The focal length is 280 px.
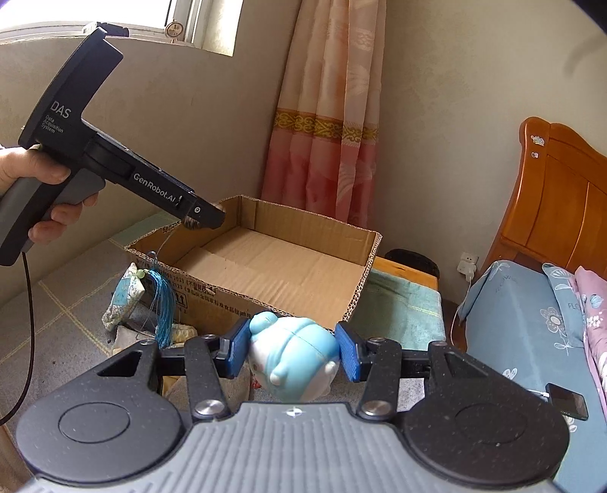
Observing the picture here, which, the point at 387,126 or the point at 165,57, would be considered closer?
the point at 165,57

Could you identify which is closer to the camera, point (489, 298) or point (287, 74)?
point (287, 74)

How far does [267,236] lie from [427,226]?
0.940 m

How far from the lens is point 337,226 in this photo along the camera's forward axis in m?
0.439

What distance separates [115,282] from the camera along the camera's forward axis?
340 millimetres

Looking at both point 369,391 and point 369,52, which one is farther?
point 369,52

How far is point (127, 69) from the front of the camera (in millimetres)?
331

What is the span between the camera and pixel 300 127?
81.2 centimetres

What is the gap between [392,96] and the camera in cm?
99.3

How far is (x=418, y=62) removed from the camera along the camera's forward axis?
880 mm

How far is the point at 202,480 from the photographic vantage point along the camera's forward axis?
0.035 meters

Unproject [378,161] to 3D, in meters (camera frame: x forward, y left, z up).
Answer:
(1.132, -0.362, 0.428)

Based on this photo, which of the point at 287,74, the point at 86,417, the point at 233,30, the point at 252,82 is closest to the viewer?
the point at 86,417

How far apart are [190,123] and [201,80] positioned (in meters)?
0.104

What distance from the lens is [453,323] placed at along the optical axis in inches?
42.65

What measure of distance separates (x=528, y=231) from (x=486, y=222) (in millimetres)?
248

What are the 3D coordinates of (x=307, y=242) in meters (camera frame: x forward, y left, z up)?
(0.469, -0.020, 0.031)

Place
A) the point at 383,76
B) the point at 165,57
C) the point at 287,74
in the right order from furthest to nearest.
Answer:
the point at 383,76 > the point at 287,74 > the point at 165,57

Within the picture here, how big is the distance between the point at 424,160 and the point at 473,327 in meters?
0.705

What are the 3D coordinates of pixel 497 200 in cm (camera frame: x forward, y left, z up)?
(97.9, -88.4, 26.0)

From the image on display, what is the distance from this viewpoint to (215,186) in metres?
0.717

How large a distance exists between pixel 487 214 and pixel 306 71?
0.945 meters

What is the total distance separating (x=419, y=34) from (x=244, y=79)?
2.713 ft
